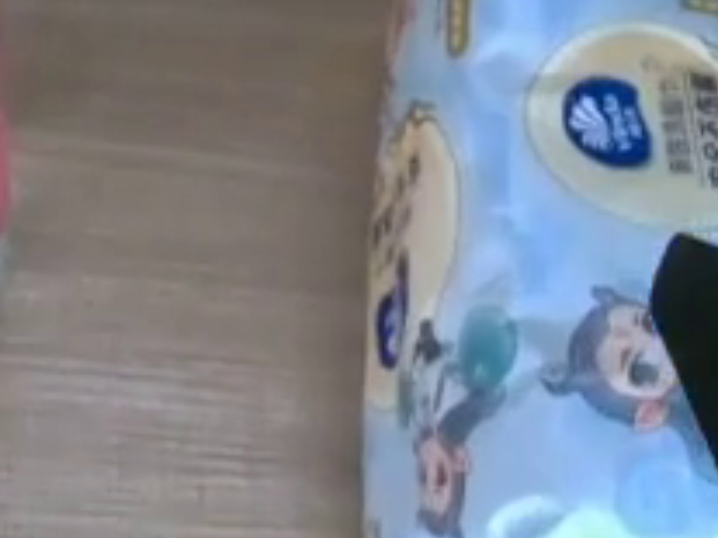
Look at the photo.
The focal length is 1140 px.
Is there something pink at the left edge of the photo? Yes, a bit of something pink shows at the left edge.
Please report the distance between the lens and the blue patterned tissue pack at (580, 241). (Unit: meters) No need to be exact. About 0.28 m.
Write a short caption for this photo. Cartoon-printed package on a wood-grain surface
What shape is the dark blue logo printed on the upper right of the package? The dark blue logo is roughly oval.
